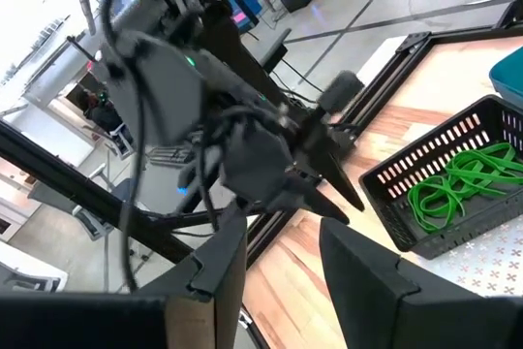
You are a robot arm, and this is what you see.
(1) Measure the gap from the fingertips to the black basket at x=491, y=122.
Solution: 392 mm.
